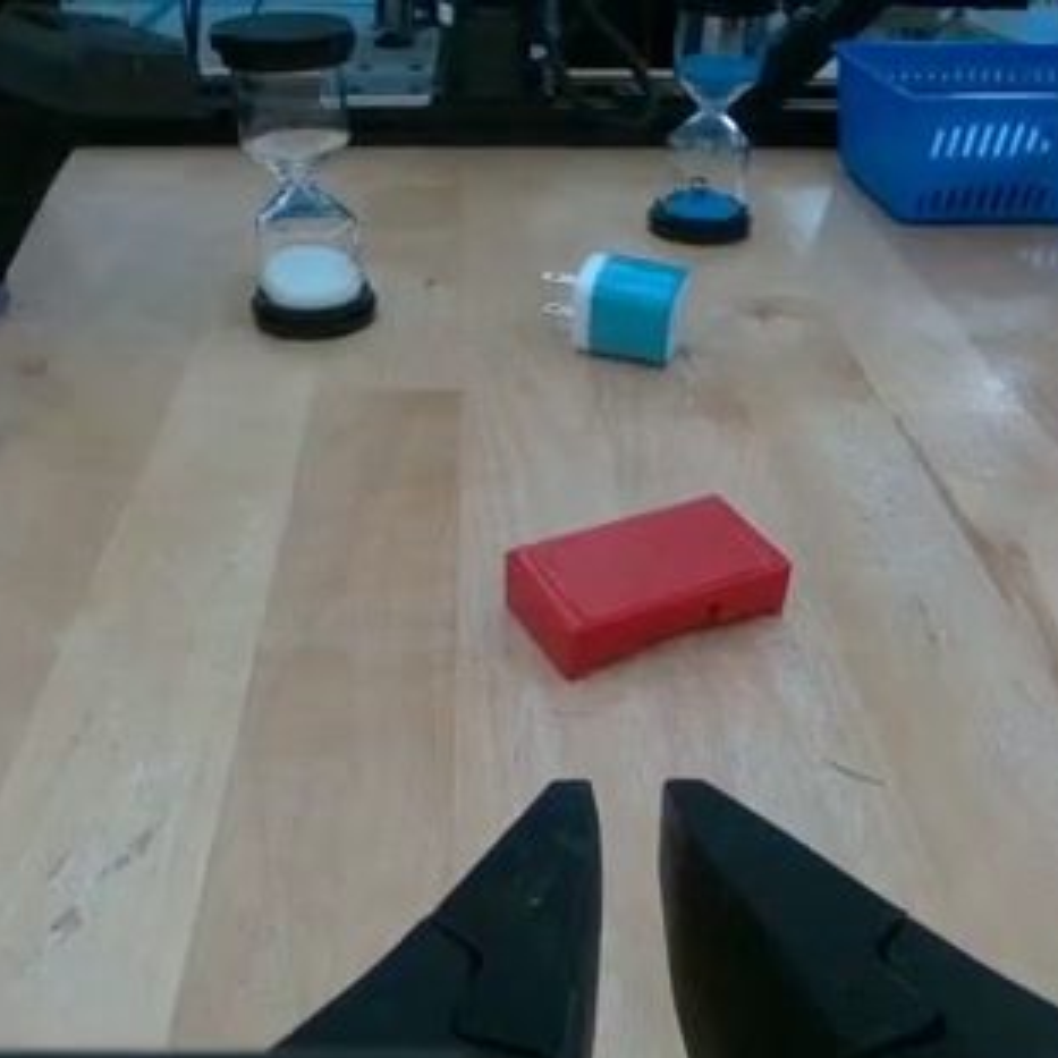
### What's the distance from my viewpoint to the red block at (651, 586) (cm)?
About 25.7 cm.

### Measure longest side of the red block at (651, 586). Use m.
About 0.064 m.

